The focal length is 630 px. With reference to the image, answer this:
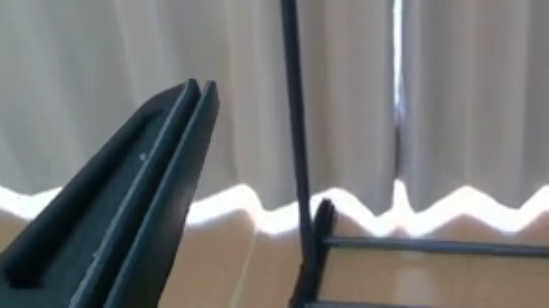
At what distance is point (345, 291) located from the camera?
1084mm

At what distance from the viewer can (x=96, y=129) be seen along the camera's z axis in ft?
4.136

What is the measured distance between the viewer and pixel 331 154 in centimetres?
120.8

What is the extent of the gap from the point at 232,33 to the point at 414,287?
53.6 cm

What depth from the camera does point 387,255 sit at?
1.139m

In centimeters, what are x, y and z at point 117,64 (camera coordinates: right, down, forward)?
(-27.4, -16.4, 118.5)

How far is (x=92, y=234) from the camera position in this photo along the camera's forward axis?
14.0cm

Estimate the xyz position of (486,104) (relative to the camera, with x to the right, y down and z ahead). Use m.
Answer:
(0.374, -0.089, 1.064)

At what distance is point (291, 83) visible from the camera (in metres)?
0.902

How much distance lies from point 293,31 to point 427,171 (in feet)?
1.433

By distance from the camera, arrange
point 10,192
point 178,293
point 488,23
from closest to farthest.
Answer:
1. point 488,23
2. point 178,293
3. point 10,192

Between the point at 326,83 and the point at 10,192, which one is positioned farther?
the point at 10,192

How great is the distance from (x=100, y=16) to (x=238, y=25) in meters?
0.242

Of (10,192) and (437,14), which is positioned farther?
(10,192)

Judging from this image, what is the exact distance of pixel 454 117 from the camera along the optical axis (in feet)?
3.599

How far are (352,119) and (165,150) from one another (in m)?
0.983

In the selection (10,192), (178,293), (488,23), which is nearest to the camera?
(488,23)

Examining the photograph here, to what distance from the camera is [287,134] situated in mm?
1162

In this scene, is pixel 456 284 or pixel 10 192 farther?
pixel 10 192

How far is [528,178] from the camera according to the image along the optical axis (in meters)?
1.124

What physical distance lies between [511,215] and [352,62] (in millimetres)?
431

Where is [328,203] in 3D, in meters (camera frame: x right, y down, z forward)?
(0.108, 0.096, 1.250)

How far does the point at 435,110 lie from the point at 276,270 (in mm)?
403
